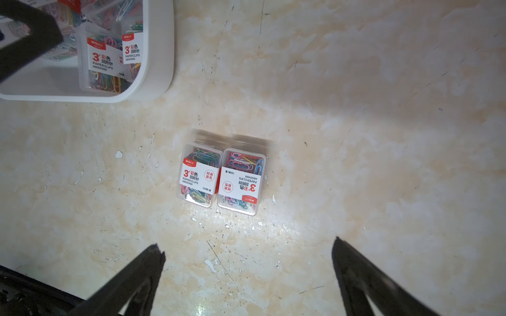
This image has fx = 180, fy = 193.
- wrist-cam gripper alignment to the white storage box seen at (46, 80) (centimeters): left by 31.0, up by 5.9
- forward reach from the fingertips to the white storage box (centimeters): 22.2
